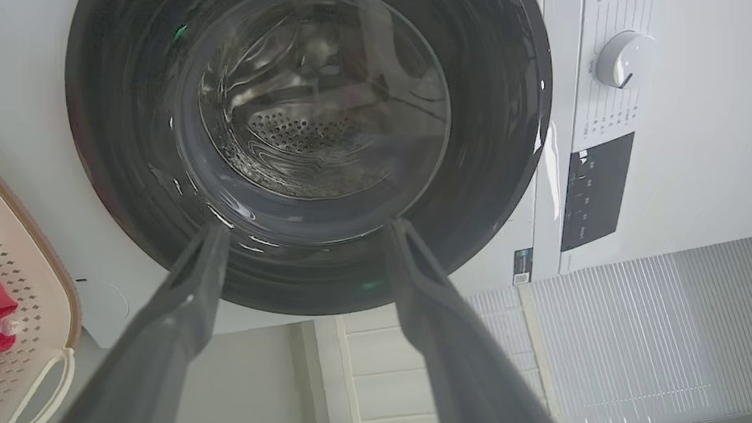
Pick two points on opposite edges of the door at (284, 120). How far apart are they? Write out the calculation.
Actual size ≈ 49.1 cm
Edge pixels: (70, 120), (548, 120)
Size in pixels = 548 − 70 = 478 px
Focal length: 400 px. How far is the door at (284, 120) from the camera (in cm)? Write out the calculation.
Distance from the camera = focal length × actual size ÷ size in pixels = 400 × 49.1 ÷ 478 = 41.1 cm
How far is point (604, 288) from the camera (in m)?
1.61
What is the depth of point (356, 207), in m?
0.52
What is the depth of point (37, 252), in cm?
45.8
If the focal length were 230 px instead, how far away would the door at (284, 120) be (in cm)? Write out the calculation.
Distance from the camera = focal length × actual size ÷ size in pixels = 230 × 49.1 ÷ 478 = 23.6 cm
